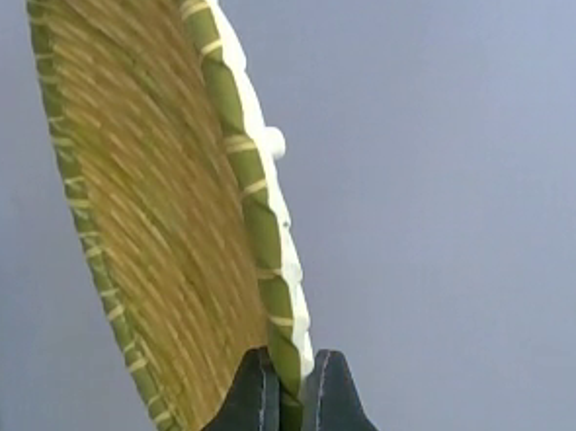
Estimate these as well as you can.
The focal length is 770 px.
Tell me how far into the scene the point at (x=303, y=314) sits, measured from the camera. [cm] 12.4 centimeters
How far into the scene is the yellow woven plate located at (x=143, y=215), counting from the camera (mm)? 231 millimeters
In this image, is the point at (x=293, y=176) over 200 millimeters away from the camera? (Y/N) Y
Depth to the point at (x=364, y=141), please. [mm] 371 millimeters
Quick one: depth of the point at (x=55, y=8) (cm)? 22.3 centimeters
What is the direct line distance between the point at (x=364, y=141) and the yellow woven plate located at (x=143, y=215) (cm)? 16.5 centimeters
